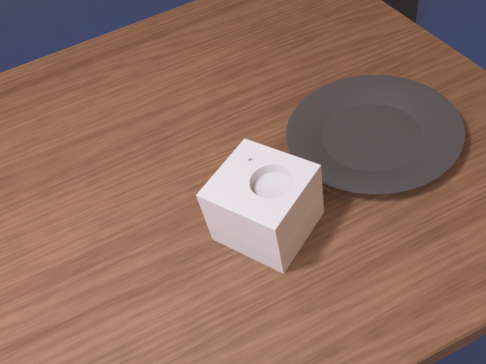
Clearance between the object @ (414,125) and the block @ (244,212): 2.5 cm
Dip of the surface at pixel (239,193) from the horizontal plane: 0 degrees
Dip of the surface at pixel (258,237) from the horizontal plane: 90 degrees
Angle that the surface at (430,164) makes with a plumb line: 74 degrees
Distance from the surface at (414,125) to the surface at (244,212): 27.6 cm
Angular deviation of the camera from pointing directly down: 42 degrees
